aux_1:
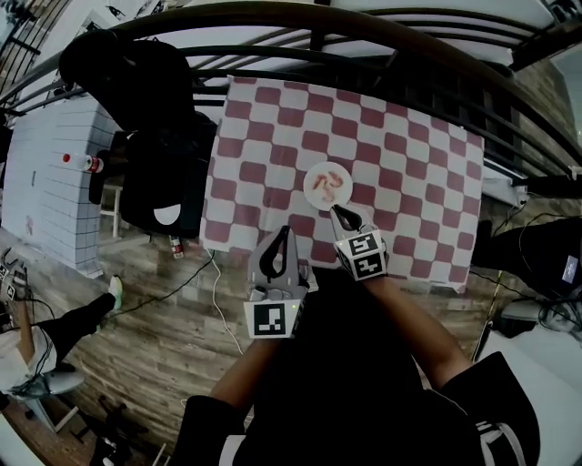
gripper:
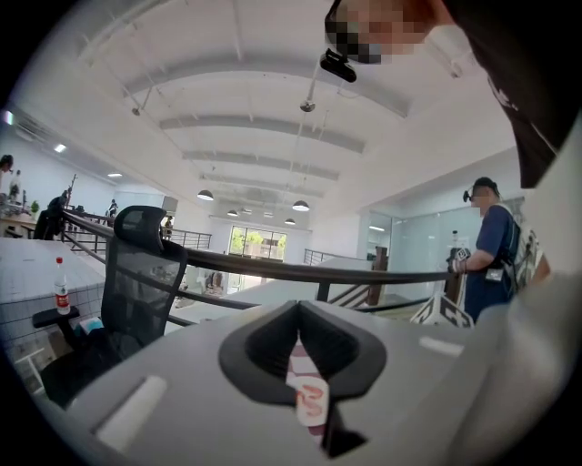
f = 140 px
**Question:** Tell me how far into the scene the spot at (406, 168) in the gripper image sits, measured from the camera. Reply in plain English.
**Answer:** Roughly 6.1 ft from the viewpoint.

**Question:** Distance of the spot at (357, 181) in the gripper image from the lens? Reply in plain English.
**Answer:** Close to 11.2 ft.

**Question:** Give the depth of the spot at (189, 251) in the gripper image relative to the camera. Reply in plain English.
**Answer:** Approximately 1.8 ft.

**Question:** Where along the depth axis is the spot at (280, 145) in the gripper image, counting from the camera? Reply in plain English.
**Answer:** Approximately 11.1 ft.

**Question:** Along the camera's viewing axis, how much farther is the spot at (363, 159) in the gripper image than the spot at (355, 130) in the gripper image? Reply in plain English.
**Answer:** Looks like 2.3 ft.

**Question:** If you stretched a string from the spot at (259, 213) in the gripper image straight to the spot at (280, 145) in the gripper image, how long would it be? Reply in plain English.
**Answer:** Roughly 10.6 ft in a straight line.

